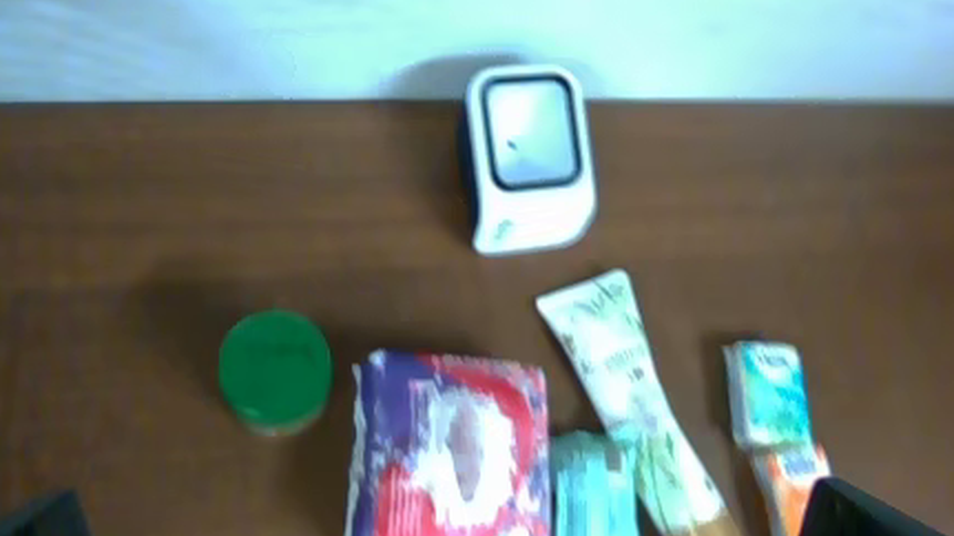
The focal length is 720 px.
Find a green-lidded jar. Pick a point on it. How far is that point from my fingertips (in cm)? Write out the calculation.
Where the fingertips would meet: at (446, 524), depth ≈ 9.5 cm
Green-lidded jar: at (275, 355), depth ≈ 42.9 cm
Ahead = object depth − fingertip depth = 42.9 − 9.5 = 33.4 cm
Right of the fingertips ≈ -10.5 cm
Down from the fingertips ≈ 1.7 cm
Distance = √(ahead² + right² + down²) = √(33.4² + (-10.5)² + 1.7²) = 35.1 cm
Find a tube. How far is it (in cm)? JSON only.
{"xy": [589, 311], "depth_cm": 54.7}
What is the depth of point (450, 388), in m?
0.457
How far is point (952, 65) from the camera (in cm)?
65.7
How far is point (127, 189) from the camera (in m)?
0.533
